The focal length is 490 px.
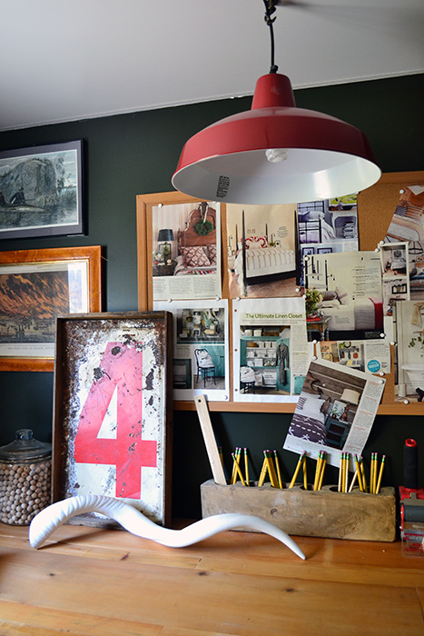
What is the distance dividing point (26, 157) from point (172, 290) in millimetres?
900

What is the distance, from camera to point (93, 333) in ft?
6.47

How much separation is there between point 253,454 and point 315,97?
4.47 ft

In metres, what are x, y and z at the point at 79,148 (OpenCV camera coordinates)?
(-0.56, -0.71, 2.08)

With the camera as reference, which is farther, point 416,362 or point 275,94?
point 416,362

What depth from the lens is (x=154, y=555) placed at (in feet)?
5.22

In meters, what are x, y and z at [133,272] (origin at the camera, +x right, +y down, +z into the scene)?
(-0.32, -0.19, 2.03)

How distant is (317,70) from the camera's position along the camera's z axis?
1736 mm

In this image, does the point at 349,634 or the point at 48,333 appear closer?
the point at 349,634

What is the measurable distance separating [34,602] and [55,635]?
18cm

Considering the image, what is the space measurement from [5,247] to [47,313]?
1.23 feet

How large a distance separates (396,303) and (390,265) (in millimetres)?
135

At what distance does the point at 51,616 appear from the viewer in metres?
1.26

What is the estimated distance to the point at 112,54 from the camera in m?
1.60

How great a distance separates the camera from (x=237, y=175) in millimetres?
1103

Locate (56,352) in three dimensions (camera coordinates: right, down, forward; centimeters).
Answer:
(-62, 14, 197)

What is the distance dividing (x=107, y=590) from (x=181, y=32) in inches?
64.0

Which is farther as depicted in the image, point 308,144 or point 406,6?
point 406,6

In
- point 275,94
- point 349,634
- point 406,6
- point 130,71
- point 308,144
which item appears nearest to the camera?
point 308,144

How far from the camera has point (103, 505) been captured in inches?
68.0

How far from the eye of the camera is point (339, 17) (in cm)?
142

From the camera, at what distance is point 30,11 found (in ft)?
4.49

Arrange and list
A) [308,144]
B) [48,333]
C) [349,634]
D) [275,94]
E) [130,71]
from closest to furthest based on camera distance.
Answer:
[308,144], [275,94], [349,634], [130,71], [48,333]
